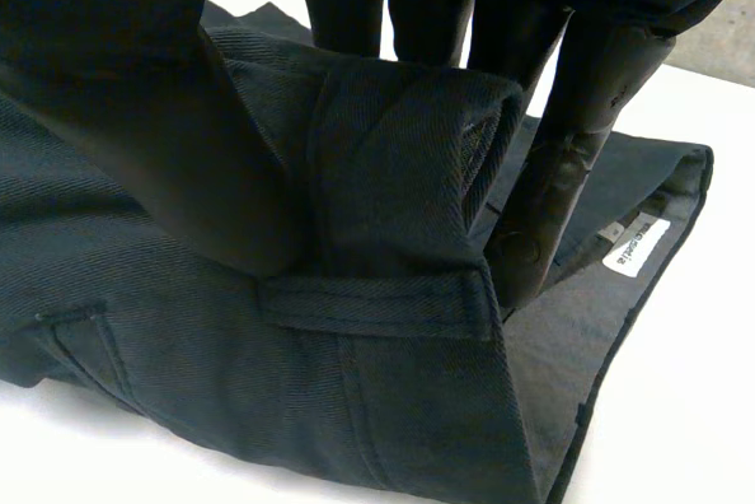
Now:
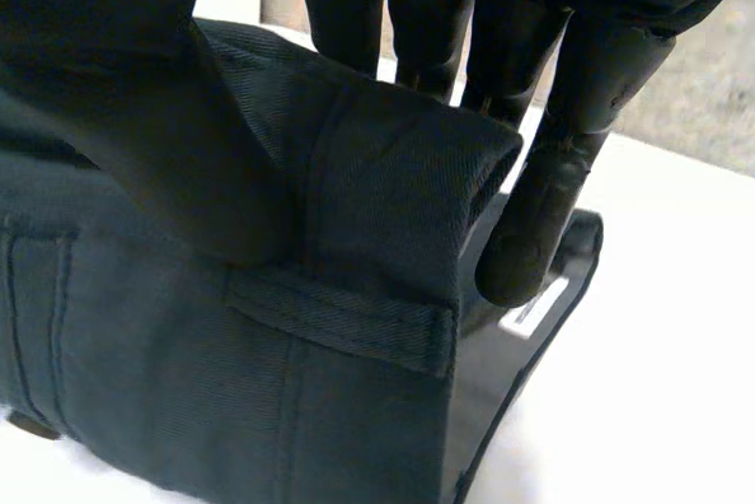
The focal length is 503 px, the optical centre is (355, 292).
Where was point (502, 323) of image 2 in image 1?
[605, 263]
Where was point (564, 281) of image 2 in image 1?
[666, 223]
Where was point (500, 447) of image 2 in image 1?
[617, 380]
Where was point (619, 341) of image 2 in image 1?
[731, 281]
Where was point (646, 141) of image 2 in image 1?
[738, 81]
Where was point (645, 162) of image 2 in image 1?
[739, 102]
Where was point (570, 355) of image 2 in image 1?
[679, 294]
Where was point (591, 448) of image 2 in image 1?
[713, 383]
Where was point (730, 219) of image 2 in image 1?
out of view
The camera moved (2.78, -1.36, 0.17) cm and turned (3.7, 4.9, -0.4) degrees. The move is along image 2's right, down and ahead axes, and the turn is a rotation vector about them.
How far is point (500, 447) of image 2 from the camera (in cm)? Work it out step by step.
Same point in image 1: (617, 380)
Lens distortion: small
Corrected for the turn = (617, 380) rotated by (-3.7, -4.9, 0.4) degrees = (567, 411)
Shift in x = 567 - 500 = 67 px
Pixels from centre = 567 - 355 = 212 px
Depth = (focal length * move right - pixels from centre * move ahead) / shift = (503 * 2.78 - 212 * 0.17) / 67 = (1398.34 - 36.04) / 67 = 1362.3 / 67 = 20.3 cm
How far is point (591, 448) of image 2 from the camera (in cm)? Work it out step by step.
Same point in image 1: (713, 383)
Lens distortion: small
Corrected for the turn = (713, 383) rotated by (-3.7, -4.9, 0.4) degrees = (655, 413)
Shift in x = 655 - 591 = 64 px
Pixels from centre = 655 - 355 = 300 px
Depth = (focal length * move right - pixels from centre * move ahead) / shift = (503 * 2.78 - 300 * 0.17) / 64 = (1398.34 - 51) / 64 = 1347.34 / 64 = 21.1 cm
